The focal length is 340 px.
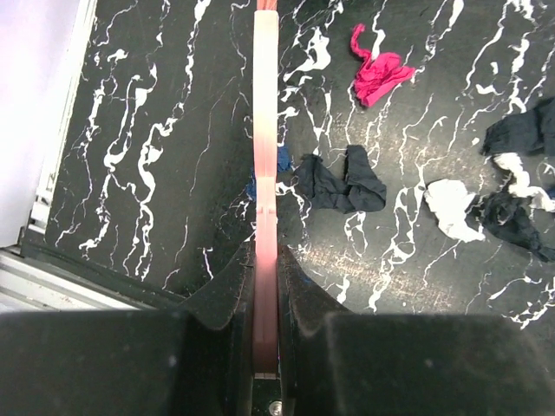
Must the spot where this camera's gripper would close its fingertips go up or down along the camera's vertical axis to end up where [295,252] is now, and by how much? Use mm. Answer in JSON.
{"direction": "down", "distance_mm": 26}

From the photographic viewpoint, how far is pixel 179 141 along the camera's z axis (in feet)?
1.181

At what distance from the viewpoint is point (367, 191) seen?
324 millimetres

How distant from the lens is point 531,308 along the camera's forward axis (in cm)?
33.7

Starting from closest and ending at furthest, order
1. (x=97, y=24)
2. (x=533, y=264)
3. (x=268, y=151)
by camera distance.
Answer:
(x=268, y=151), (x=533, y=264), (x=97, y=24)

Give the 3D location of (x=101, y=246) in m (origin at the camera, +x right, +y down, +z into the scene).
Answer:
(-0.196, 0.041, 0.389)

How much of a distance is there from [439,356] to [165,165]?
364mm

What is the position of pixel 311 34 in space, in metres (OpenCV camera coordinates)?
(0.040, -0.172, 0.329)

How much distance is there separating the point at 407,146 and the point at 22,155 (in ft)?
1.365

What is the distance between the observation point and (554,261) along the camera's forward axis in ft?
1.003

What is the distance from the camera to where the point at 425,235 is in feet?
1.117

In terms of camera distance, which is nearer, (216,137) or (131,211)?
(216,137)

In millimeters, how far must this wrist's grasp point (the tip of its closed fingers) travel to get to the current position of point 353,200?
194

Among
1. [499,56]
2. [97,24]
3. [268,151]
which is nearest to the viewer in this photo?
[268,151]

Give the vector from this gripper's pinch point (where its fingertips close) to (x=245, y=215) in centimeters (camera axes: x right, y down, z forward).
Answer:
(-2.5, -1.3, 21.2)

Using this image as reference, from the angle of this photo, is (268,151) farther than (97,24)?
No

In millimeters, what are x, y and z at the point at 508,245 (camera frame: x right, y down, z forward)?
(234, 34, 332)

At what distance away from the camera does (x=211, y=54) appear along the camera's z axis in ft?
1.128

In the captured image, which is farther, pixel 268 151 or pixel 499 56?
pixel 499 56

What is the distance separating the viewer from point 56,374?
0.030 metres

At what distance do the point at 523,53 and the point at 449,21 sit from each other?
0.073m

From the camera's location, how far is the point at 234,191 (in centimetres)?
36.0

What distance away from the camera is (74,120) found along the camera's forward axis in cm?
37.2

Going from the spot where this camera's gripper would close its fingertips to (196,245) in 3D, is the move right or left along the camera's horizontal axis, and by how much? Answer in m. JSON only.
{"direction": "left", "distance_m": 0.080}

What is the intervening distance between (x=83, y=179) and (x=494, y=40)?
1.446 feet

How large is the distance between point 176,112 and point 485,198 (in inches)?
12.72

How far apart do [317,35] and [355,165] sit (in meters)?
0.132
